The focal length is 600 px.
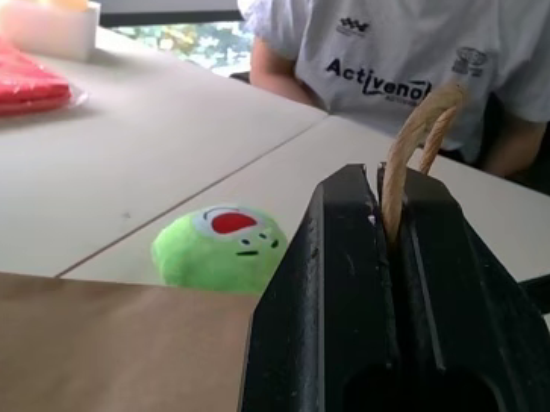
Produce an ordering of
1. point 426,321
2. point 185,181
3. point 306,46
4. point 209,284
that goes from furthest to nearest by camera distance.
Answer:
point 306,46, point 185,181, point 209,284, point 426,321

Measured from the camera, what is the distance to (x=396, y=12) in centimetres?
82.3

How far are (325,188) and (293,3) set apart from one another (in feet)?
2.795

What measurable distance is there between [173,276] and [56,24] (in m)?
0.449

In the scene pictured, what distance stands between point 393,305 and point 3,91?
532 mm

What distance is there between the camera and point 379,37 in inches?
33.17

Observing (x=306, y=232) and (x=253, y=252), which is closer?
(x=306, y=232)

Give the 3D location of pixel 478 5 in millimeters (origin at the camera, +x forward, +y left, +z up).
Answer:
(797, -283, 280)

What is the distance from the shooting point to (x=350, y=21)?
0.847 meters

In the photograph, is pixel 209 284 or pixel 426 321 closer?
pixel 426 321

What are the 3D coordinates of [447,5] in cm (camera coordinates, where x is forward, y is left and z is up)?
(80.3, -24.2, 28.1)

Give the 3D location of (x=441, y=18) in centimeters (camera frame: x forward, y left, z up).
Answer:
(81.0, -23.5, 26.3)

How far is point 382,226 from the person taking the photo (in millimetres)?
74

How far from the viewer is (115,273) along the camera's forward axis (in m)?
0.379

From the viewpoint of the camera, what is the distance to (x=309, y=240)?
0.073 metres

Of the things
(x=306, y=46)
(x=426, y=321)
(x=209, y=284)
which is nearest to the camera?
(x=426, y=321)

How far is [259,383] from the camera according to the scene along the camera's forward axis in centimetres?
6.1

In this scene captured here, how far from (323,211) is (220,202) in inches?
16.20

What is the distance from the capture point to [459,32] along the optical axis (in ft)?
2.667

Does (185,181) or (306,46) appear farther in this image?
(306,46)

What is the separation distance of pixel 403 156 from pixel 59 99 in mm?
546

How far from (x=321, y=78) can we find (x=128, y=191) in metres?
0.501

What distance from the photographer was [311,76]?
0.908m
